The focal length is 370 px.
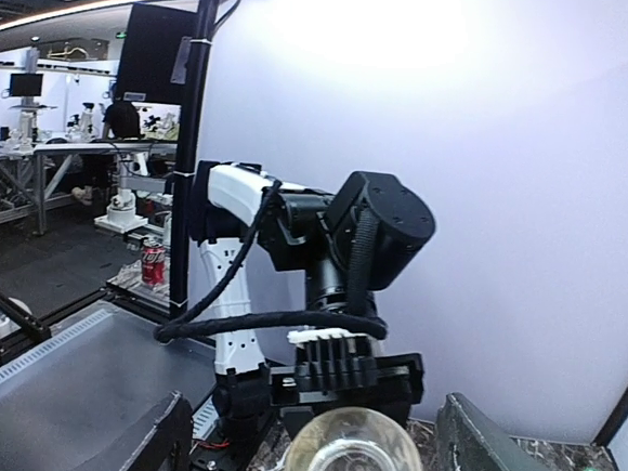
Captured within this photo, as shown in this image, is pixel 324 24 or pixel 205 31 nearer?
pixel 324 24

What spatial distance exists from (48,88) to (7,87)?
0.510 metres

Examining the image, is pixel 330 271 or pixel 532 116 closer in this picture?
pixel 330 271

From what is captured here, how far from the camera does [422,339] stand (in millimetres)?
639

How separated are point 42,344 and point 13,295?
5.837ft

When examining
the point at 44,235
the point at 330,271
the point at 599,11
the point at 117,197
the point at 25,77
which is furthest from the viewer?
the point at 44,235

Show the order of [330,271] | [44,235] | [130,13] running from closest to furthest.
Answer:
[330,271] < [130,13] < [44,235]

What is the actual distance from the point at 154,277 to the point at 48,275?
188.7 centimetres

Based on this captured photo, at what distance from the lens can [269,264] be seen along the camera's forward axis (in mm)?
694

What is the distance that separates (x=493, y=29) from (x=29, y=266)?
2956 millimetres

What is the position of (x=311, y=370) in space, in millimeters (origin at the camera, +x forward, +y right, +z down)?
(146, -1, 56)

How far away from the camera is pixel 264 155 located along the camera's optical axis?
632 millimetres

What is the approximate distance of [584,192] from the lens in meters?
0.504

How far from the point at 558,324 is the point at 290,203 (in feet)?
1.863

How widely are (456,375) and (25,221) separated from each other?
3604 millimetres

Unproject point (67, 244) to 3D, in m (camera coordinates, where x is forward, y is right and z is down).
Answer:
(2.658, -2.076, 0.083)

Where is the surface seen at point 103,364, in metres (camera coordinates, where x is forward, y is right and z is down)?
(0.620, -0.413, 0.255)

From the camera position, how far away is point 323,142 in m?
0.601

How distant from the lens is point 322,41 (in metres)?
0.557

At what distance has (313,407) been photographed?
0.676ft

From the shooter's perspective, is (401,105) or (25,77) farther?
(25,77)

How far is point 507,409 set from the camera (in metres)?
0.629

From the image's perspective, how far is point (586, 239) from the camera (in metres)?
0.520
